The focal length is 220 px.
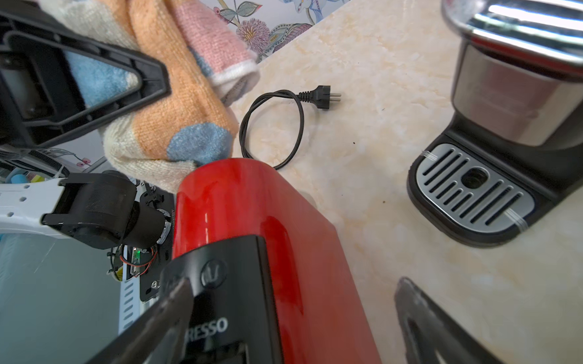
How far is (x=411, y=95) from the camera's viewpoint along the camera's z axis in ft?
1.118

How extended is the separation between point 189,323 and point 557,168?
0.308 m

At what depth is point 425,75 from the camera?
1.138 feet

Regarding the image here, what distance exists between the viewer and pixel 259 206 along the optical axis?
127 millimetres

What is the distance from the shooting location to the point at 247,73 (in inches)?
4.59

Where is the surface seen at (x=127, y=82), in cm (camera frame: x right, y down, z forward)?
(-8.3, -4.8, 11.1)

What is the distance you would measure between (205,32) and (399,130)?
0.301 meters

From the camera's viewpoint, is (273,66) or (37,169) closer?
(273,66)

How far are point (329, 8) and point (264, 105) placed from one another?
320 millimetres

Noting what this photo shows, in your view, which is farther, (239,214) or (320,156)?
(320,156)

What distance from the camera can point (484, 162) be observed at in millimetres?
246

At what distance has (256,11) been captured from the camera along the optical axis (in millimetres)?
504

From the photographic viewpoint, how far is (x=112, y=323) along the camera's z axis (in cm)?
36.6

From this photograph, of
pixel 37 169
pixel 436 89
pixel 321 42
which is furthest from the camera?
pixel 37 169

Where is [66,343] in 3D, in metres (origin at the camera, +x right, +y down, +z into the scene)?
(-0.365, 0.244, 0.383)

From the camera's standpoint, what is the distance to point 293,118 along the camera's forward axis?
0.412m

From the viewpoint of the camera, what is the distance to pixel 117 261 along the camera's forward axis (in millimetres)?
419

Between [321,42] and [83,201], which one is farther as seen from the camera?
[321,42]

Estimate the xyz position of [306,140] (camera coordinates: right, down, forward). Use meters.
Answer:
(0.026, -0.068, 0.380)

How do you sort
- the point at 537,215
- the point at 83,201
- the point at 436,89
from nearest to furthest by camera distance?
1. the point at 537,215
2. the point at 83,201
3. the point at 436,89

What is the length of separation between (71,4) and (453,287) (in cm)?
34.2

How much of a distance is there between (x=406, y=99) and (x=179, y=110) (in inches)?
13.42

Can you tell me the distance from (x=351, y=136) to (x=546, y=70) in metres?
0.264
